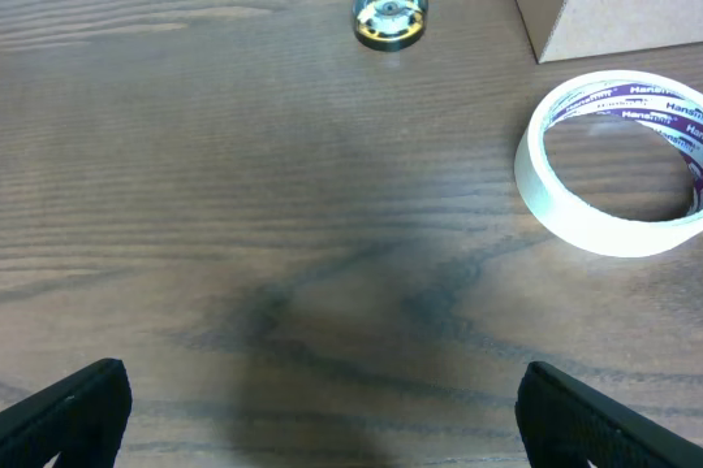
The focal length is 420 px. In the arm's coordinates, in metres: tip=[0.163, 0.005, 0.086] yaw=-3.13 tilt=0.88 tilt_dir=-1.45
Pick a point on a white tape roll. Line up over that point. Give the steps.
White tape roll: at (638, 96)
Going straight down, the gripper lands at: (346, 402)
Offset right in the picture: about 0.149 m
Offset up in the picture: about 0.140 m
Picture right, in the arm's axes = (cos(yaw), sin(yaw)) = (cos(-3.13), sin(-3.13)) = (-1.000, -0.012)
Picture up, in the arm's axes = (-sin(yaw), cos(yaw)) = (0.012, -1.000)
Move = offset right * picture right + offset up * picture up = 0.149 * (-1.000, -0.012) + 0.140 * (0.012, -1.000) = (-0.147, -0.142) m
Goal = tip + move = (0.163, 0.005) + (-0.147, -0.142) = (0.016, -0.137) m
Length of the move = sqrt((-0.147)^2 + (-0.142)^2) = 0.204 m
Lined up before the move (within 0.02 m)? 0.204 >= 0.02, so no
